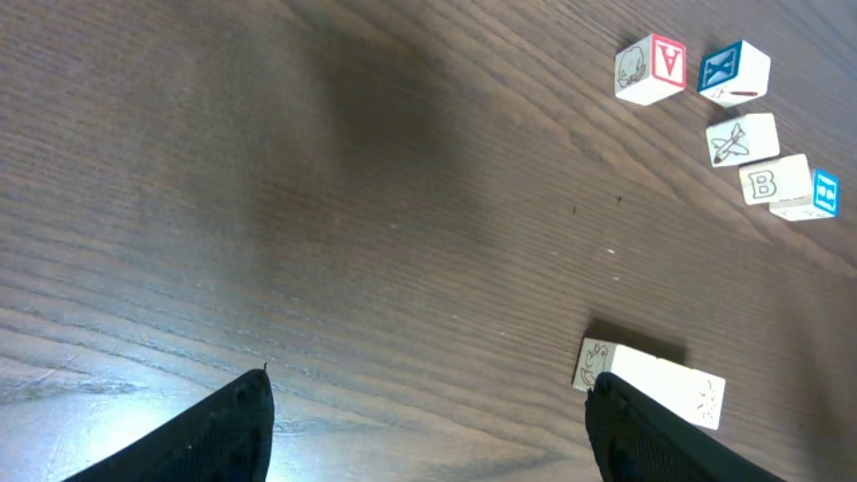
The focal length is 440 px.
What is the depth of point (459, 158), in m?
0.242
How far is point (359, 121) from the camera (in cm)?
22.2
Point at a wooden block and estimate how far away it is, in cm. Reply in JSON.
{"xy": [742, 138], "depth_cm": 29.7}
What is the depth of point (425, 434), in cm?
22.3
